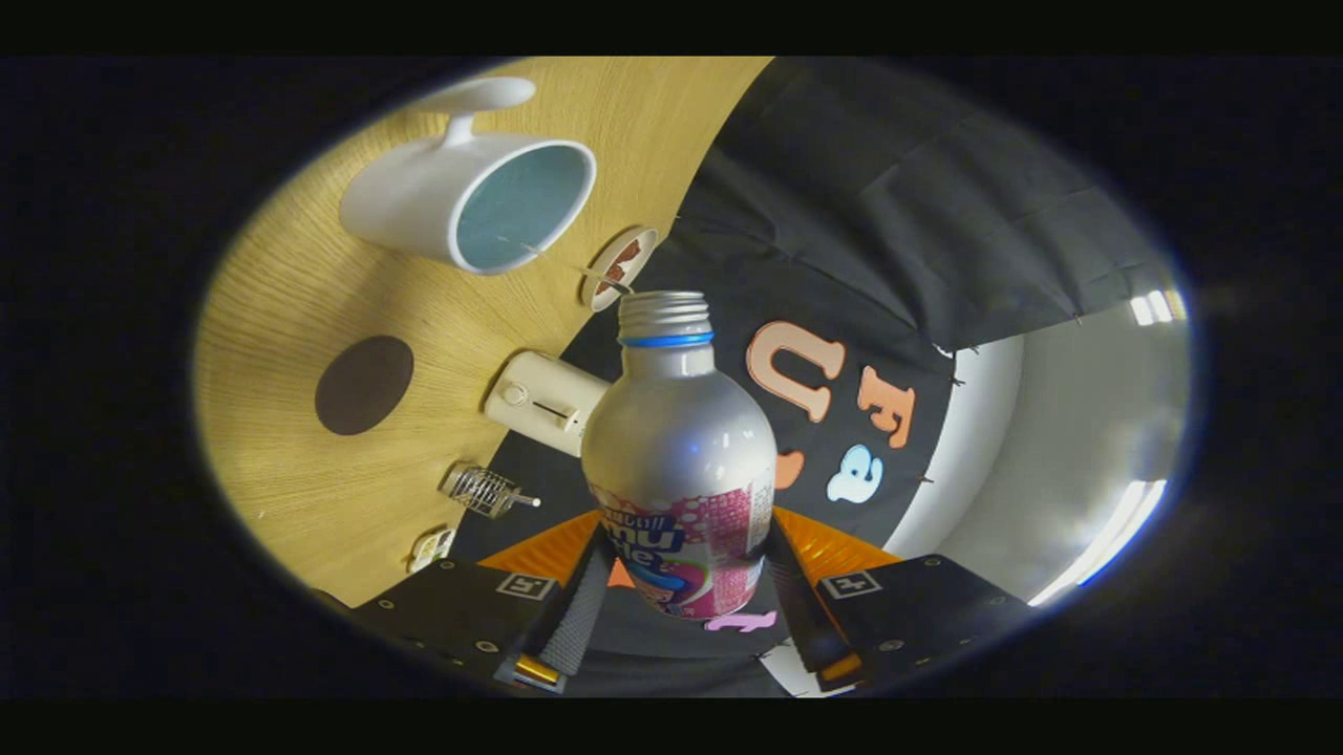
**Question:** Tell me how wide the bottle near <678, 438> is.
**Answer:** 62 mm

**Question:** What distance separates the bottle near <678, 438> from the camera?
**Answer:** 94 mm

